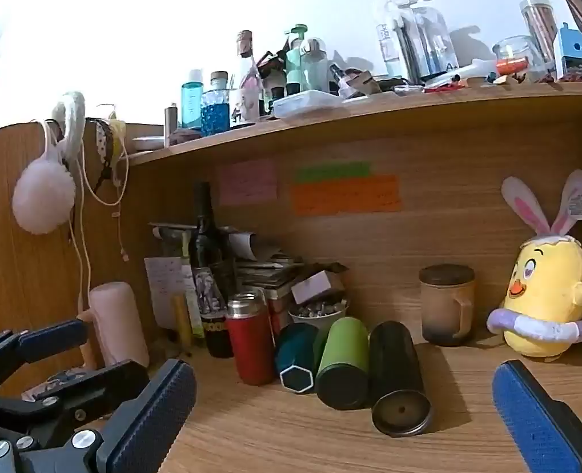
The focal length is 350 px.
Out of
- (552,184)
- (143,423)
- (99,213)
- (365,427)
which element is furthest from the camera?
(99,213)

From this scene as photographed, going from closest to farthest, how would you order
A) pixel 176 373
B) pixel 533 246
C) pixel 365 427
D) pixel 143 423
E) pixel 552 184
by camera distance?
1. pixel 143 423
2. pixel 176 373
3. pixel 365 427
4. pixel 533 246
5. pixel 552 184

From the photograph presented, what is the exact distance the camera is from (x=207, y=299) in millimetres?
569

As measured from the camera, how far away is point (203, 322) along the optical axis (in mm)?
583

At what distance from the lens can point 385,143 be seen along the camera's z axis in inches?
23.07

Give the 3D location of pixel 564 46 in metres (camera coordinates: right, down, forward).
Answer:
(0.324, -0.251, 0.293)

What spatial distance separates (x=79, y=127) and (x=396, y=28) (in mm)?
535

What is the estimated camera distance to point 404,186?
583mm

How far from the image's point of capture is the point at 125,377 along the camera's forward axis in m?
0.134

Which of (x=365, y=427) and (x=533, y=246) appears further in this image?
(x=533, y=246)

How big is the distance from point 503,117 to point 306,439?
49.1 centimetres

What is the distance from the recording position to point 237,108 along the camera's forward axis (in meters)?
0.495

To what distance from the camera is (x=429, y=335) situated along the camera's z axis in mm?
524

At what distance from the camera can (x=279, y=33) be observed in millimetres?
660

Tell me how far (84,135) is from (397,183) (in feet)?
1.856

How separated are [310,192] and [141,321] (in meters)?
0.422

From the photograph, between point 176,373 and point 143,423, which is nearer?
point 143,423

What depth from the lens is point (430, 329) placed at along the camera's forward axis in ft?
1.699

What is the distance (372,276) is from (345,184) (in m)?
0.176

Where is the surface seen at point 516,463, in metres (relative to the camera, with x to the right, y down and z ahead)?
(0.206, 0.213, 0.230)

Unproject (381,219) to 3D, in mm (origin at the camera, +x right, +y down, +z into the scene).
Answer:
(160, -32, 614)

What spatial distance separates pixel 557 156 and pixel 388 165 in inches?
11.72

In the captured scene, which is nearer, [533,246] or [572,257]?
[572,257]
